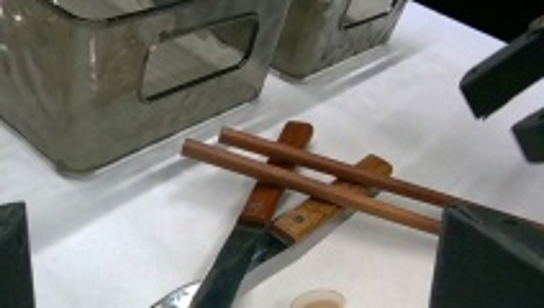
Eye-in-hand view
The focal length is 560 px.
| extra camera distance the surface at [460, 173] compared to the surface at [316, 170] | 64 mm. |
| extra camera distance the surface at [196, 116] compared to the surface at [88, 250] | 86 mm. |
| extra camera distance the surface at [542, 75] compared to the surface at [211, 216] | 46 mm. |
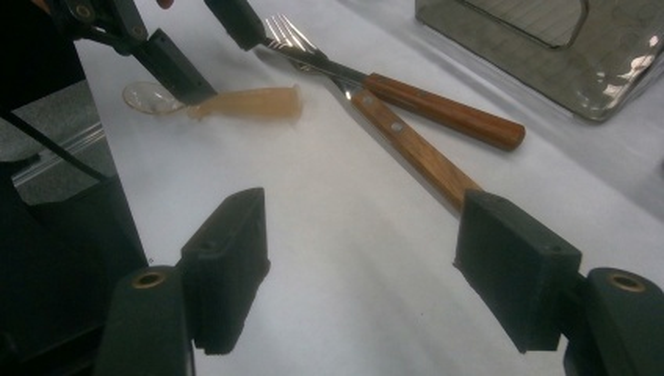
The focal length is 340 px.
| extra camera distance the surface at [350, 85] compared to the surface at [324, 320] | 63 mm. |
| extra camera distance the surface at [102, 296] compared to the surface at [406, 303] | 57 mm. |
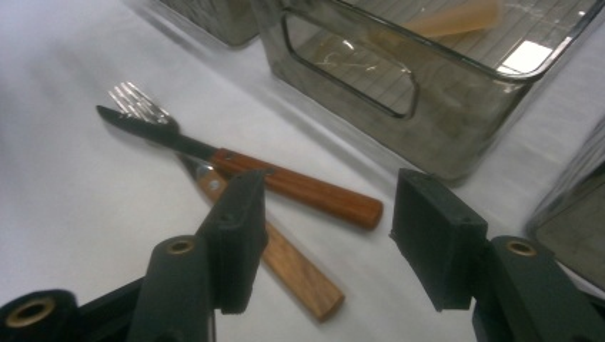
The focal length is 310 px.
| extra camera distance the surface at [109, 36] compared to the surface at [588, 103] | 104 mm. |
